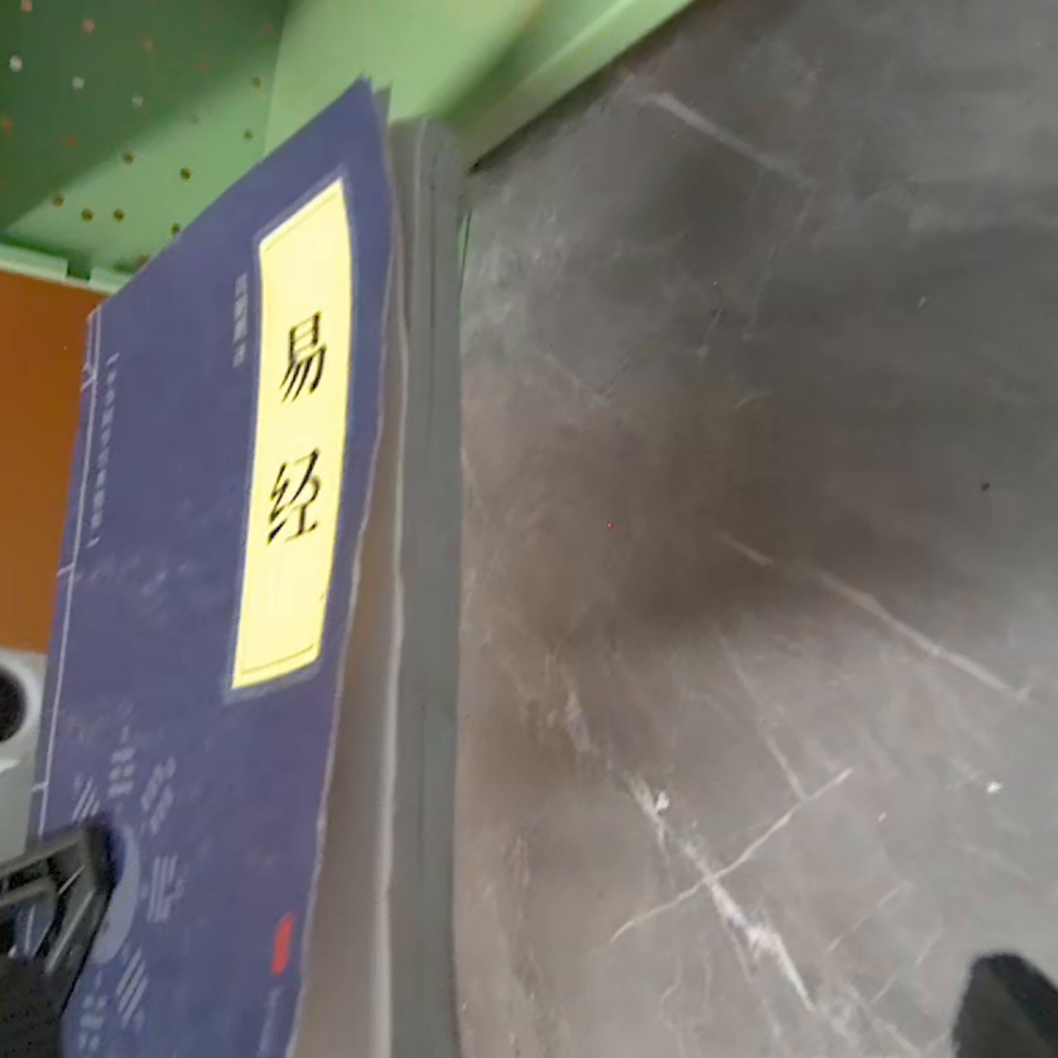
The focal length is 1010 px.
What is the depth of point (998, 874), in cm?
23.9
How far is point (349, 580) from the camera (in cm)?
17.5
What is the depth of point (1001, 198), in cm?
26.8
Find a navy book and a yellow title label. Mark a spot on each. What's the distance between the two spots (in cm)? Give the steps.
Navy book: pixel (230, 426), depth ≈ 21.9 cm
Yellow title label: pixel (310, 245), depth ≈ 21.0 cm
Offset across the image ≈ 4.0 cm
Depth offset = 21.9 − 21.0 = 0.9 cm
Straight-line distance = √(offset across the image² + depth offset²) = √(4.0² + 0.9²) = 4.1 cm
